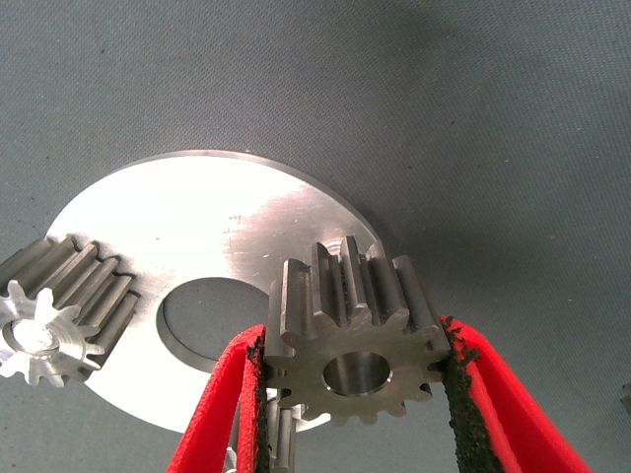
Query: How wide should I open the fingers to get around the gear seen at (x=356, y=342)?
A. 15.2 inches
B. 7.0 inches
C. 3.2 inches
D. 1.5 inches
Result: D. 1.5 inches
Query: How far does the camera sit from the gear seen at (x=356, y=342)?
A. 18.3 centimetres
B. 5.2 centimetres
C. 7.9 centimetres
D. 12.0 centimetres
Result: C. 7.9 centimetres
